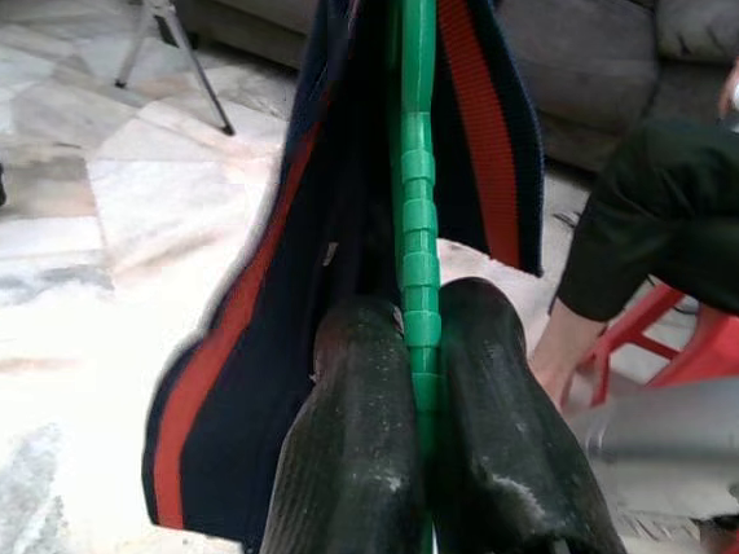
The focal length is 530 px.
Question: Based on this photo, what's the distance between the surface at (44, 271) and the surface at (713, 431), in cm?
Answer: 113.1 centimetres.

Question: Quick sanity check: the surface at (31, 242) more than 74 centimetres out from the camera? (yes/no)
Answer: Yes.

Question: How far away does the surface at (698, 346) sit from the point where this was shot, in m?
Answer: 0.681 metres.

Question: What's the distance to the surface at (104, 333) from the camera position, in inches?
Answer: 37.8 inches.

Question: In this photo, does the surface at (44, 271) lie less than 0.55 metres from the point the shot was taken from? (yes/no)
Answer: No.

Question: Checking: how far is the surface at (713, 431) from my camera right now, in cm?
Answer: 31.7 centimetres.

